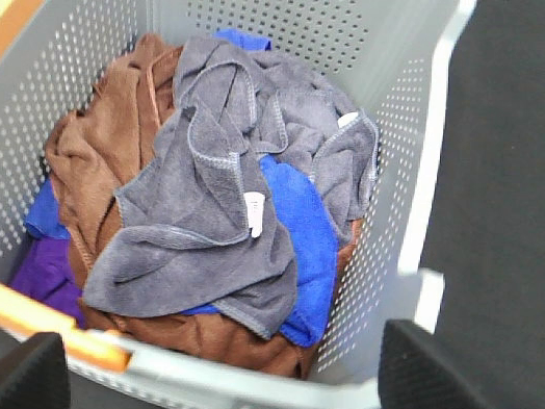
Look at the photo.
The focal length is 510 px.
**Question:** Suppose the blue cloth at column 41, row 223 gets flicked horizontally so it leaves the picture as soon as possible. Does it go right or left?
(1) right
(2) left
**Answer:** (2)

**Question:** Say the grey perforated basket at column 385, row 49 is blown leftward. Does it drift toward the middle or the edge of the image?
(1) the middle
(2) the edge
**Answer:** (1)

